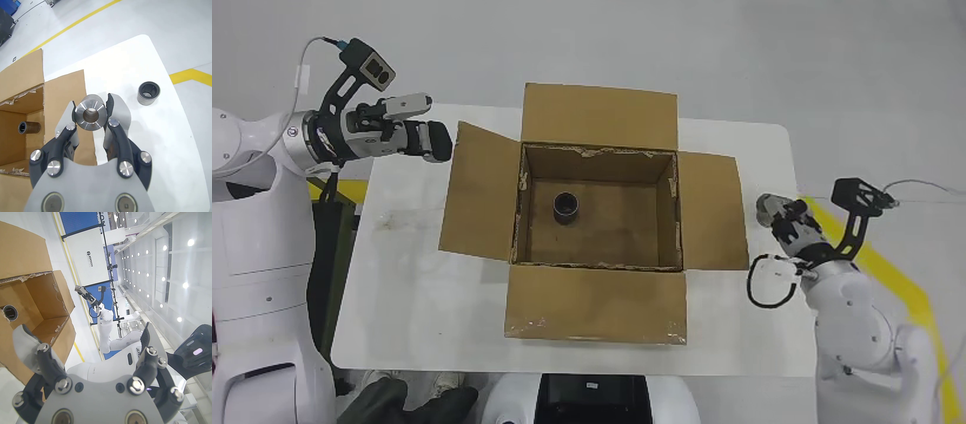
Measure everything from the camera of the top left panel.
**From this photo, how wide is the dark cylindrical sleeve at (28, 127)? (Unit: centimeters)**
4.9 centimeters

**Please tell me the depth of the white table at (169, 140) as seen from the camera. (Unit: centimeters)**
25.1 centimeters

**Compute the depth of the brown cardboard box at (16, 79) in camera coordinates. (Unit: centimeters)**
30.7 centimeters

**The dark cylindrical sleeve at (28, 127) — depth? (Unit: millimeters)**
376 millimeters

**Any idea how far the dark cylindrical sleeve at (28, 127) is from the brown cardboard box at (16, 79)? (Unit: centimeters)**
18.9 centimeters

